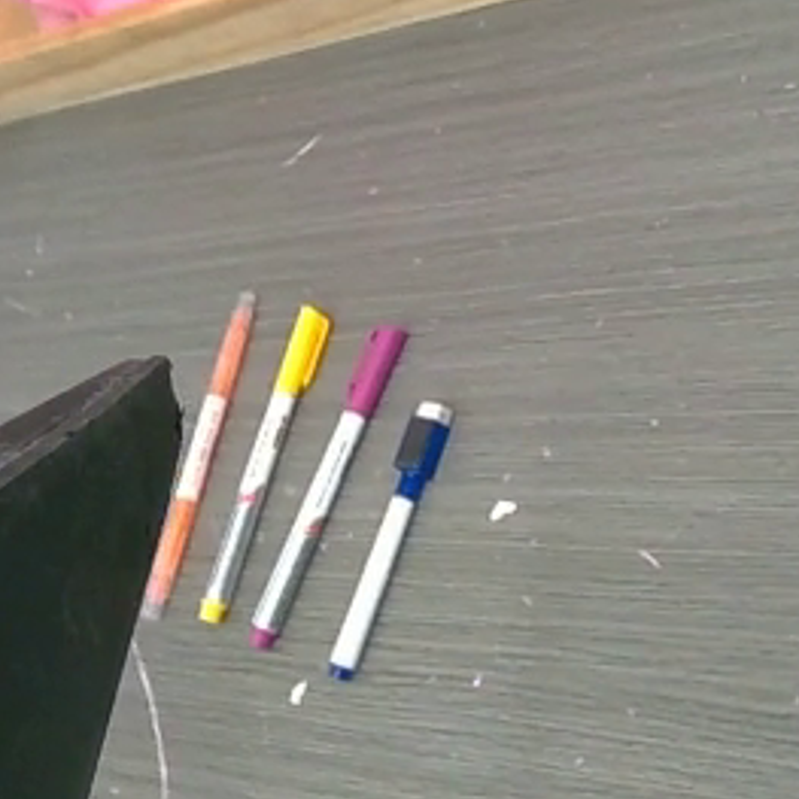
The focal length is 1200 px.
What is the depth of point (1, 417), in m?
0.62
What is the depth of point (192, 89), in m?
0.68
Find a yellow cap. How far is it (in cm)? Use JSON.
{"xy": [314, 326], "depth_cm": 53.6}
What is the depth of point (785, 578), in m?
0.39
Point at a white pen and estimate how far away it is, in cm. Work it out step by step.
Pixel: (420, 445)
Endpoints: (335, 678), (437, 405)
Size in the image = √((437 - 335)² + (678 - 405)²) = 291 px
Physical size ≈ 11.0 cm
Depth = focal length × physical size / size in the image = 1200 × 11.0 / 291 = 45.4 cm
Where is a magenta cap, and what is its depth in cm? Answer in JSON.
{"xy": [381, 347], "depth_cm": 51.0}
